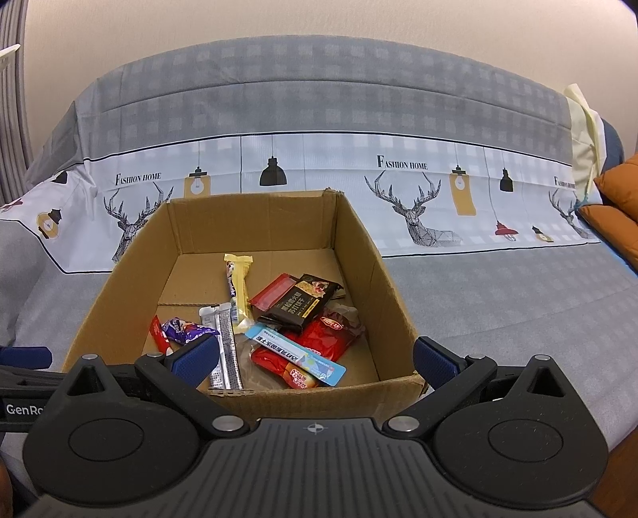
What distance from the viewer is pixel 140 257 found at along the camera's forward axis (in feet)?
1.068

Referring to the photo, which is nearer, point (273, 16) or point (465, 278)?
point (465, 278)

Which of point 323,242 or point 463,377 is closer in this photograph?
point 463,377

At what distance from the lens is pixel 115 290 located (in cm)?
25.8

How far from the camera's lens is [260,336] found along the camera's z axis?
29.3 cm

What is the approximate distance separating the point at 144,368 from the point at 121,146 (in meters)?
0.720

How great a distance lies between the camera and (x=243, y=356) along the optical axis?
0.944 feet

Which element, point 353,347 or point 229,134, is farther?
point 229,134

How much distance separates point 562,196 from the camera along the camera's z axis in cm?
70.0

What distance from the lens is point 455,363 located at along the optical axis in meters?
0.092

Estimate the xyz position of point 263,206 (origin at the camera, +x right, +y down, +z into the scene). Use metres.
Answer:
(-0.083, -0.092, 0.442)

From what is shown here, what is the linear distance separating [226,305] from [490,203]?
673 millimetres

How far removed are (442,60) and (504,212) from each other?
1.413ft

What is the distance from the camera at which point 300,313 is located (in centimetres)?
30.8

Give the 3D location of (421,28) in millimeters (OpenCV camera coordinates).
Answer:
(306, -711, 631)

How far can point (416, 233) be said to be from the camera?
594 millimetres

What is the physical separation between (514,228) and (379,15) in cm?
70.5
